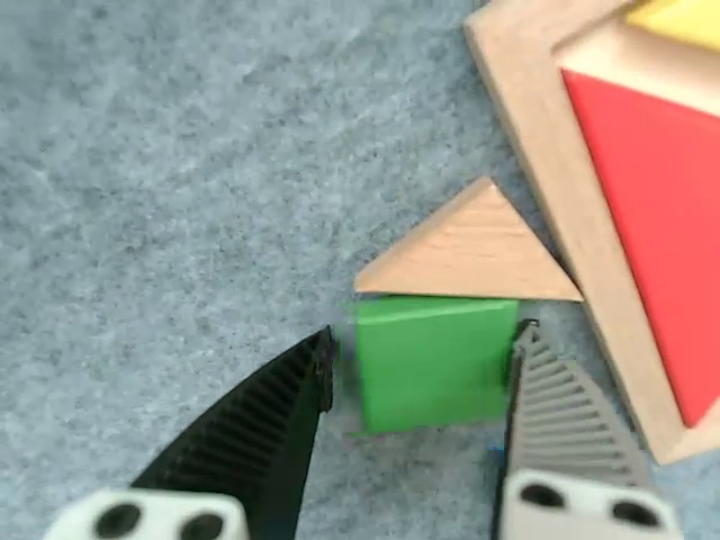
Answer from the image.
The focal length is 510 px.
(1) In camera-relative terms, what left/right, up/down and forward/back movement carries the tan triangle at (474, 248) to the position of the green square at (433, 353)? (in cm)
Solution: left by 0.6 centimeters, down by 2.3 centimeters, forward by 1.2 centimeters
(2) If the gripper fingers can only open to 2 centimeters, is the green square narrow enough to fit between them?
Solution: no
